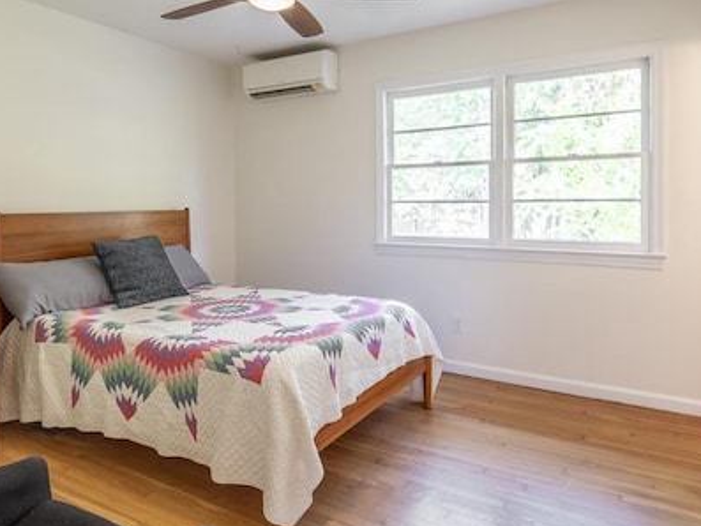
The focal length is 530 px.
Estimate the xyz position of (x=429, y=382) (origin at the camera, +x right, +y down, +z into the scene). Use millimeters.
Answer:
(484, 741, 3439)

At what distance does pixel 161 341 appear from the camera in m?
2.44

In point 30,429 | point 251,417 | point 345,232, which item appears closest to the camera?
point 251,417

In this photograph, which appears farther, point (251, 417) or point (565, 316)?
point (565, 316)

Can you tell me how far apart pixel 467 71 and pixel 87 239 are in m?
2.95

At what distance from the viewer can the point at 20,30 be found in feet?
10.1

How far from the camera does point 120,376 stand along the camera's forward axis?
8.22 ft

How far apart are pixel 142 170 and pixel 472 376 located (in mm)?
2970

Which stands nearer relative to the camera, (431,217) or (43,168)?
(43,168)

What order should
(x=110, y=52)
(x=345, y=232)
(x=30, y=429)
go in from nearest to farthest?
(x=30, y=429), (x=110, y=52), (x=345, y=232)

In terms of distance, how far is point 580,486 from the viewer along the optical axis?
2.56m

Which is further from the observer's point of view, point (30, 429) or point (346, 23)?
point (346, 23)

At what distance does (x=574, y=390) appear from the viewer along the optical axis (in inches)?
147

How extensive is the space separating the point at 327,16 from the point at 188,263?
2057 mm

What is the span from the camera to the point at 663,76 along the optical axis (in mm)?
3284

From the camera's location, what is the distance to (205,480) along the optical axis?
8.18 ft

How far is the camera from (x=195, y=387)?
2.28 m

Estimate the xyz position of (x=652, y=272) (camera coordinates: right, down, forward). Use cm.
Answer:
(183, 5, 344)

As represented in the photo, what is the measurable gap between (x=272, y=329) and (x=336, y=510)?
857 mm

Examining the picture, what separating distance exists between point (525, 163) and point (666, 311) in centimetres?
126

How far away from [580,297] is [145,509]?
2.88 meters

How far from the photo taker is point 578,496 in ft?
8.09

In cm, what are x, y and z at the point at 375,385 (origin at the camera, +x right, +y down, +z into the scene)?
(12, 64, 284)
